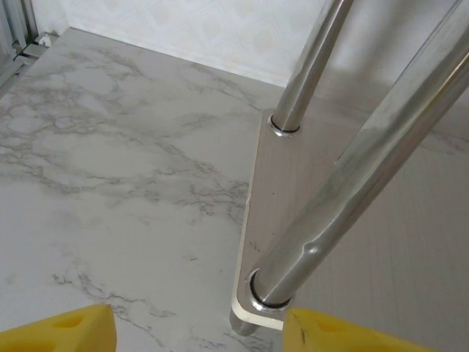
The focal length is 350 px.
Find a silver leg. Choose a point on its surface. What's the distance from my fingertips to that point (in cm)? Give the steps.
Where the fingertips would meet: pixel (200, 325), depth ≈ 9.5 cm
Silver leg: pixel (452, 58), depth ≈ 8.6 cm
Ahead = object depth - fingertip depth = 8.6 - 9.5 = -0.9 cm
Right of the fingertips ≈ 6.2 cm
Down from the fingertips ≈ -6.8 cm
Straight-line distance = sqrt(ahead^2 + right^2 + down^2) = sqrt((-0.9)^2 + 6.2^2 + (-6.8)^2) = 9.2 cm
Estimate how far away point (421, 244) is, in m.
0.262
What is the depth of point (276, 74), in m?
0.447
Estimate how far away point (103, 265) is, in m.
0.284
